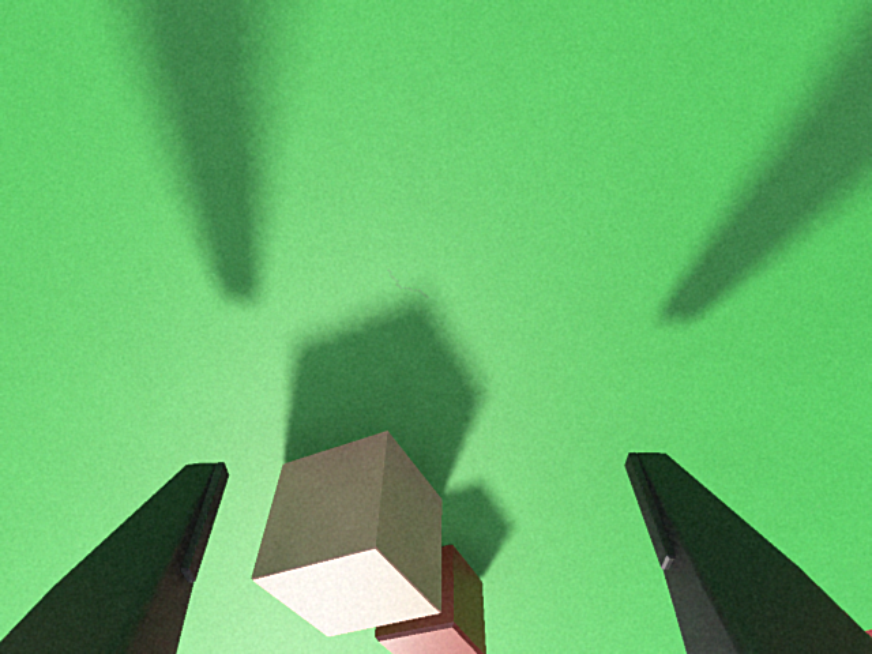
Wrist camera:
Operator: Can you tell me the distance from the gripper's fingers to the cube near [451, 623]? I need it in centimeters. Roughly is fine. Format: JSON
Robot: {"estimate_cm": 6}
Operator: In this picture, how far from the camera is the cube near [353, 538]? I need it in centimeters. Roughly is fine. Format: JSON
Robot: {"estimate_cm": 12}
Operator: camera to point [19, 578] distance pls
I need it in centimeters. Roughly is fine. Format: JSON
Robot: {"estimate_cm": 19}
Operator: In this picture, how far from the camera is point [551, 416]? I need it in centimeters. Roughly is fine. Format: JSON
Robot: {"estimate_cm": 14}
